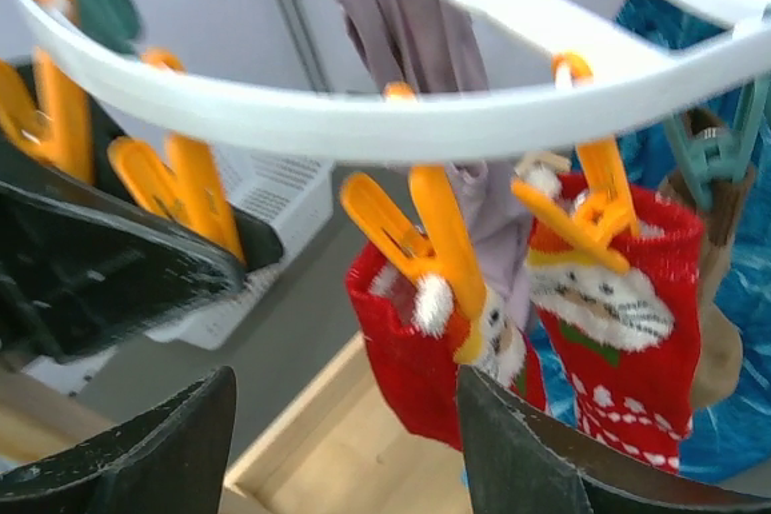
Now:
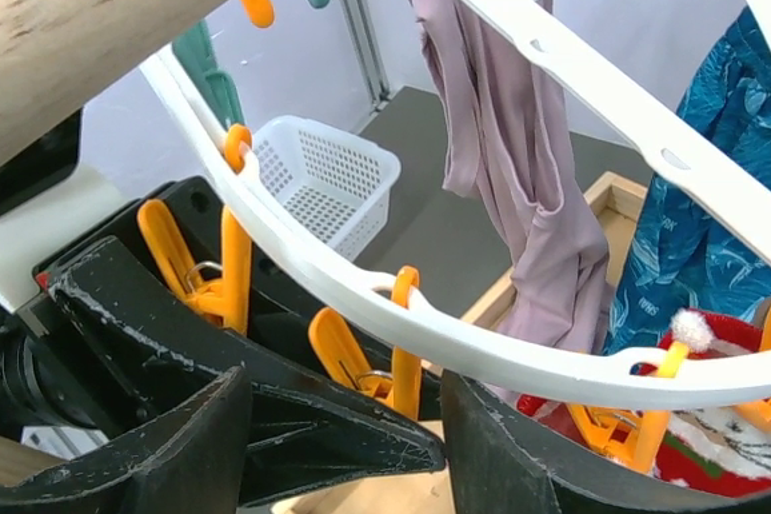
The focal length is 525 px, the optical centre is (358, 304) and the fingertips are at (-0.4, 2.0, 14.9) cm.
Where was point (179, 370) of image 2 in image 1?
[1, 197]
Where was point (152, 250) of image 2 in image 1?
out of view
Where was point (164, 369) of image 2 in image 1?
out of view
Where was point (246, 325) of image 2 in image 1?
[86, 176]
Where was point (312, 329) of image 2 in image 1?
[119, 156]
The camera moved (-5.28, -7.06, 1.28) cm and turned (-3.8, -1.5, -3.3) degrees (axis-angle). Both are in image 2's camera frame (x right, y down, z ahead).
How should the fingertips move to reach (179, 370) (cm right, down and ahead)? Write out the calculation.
In image 1: (1, 197)
Lens distortion: small
Corrected for the turn = (1, 197) rotated by (3.8, 1.5, 3.3) degrees = (23, 142)
Shift in y = 142 − 370 = -228 px
Pixels from centre = 142 − 304 = -162 px
Depth = (focal length × move down − pixels from centre × move ahead) / shift = (525 × (-7.06) − (-162) × 1.28) / (-228) = (-3706.5 − (-207.36)) / (-228) = -3499.14 / (-228) = 15.3 cm
Right of the camera = (x − centre x) × depth / focal length = (179 − 358) × 15.3 / 525 = -5.2 cm
Down from the camera = (y − centre y) × depth / focal length = (370 − 304) × 15.3 / 525 = 1.9 cm
Offset = (right, down, depth) − fingertips = (-5.2, 1.9, 15.3) − (-0.4, 2.0, 14.9) = (-4.8, -0.1, 0.4) cm
Between the fingers? maybe
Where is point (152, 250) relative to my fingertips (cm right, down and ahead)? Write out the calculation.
In image 1: out of view, so can't triangulate
Depth by eye ≈ 16.1 cm
Right of the camera = (x − centre x) × depth / focal length = (152 − 358) × 16.1 / 525 = -6.3 cm
Down from the camera = (y − centre y) × depth / focal length = (250 − 304) × 16.1 / 525 = -1.7 cm
Offset = (right, down, depth) − fingertips = (-6.3, -1.7, 16.1) − (-0.4, 2.0, 14.9) = (-5.9, -3.7, 1.2) cm
Between the fingers? no
